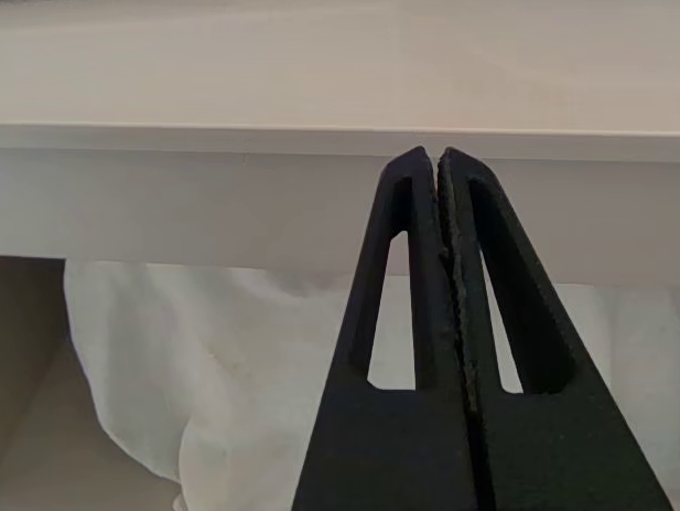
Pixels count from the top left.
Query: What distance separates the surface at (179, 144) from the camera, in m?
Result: 0.312
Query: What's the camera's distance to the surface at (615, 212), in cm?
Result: 30.7
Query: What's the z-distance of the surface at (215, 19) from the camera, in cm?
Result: 36.2
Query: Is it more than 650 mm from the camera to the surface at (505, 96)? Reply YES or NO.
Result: NO
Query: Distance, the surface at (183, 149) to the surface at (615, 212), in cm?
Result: 19.0
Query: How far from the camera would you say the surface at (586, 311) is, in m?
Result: 0.490
